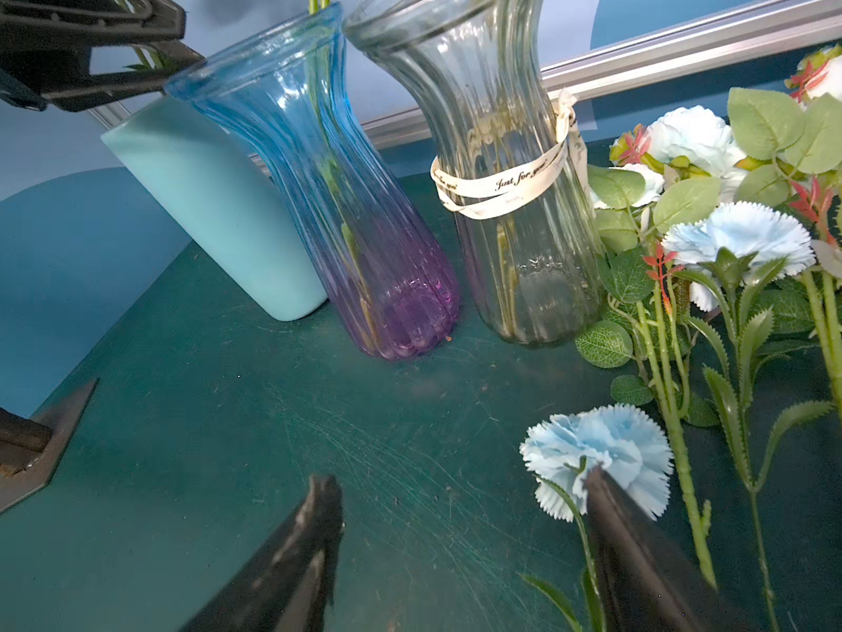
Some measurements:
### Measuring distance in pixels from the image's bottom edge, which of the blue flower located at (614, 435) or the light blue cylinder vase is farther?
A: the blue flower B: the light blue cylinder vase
B

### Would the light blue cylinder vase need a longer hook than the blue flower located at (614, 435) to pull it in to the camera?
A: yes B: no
A

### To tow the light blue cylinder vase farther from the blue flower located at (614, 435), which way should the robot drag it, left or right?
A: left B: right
A

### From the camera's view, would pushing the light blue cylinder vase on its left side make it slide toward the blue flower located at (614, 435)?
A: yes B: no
A

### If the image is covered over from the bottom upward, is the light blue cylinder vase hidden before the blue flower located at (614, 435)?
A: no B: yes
A

